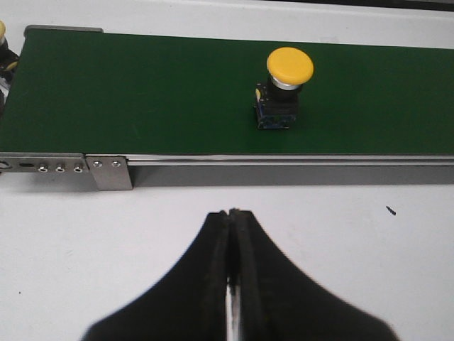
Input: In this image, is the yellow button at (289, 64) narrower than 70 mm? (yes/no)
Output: yes
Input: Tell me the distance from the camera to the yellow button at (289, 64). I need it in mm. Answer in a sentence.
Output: I'd say 289 mm.
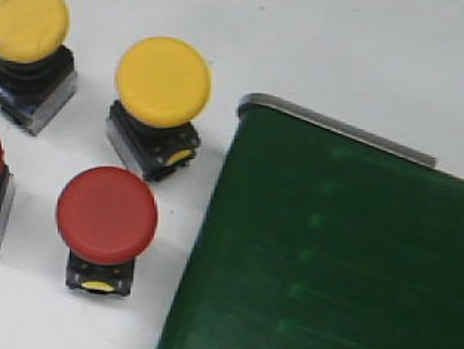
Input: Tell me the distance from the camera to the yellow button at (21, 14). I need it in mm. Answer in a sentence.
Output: I'd say 291 mm.
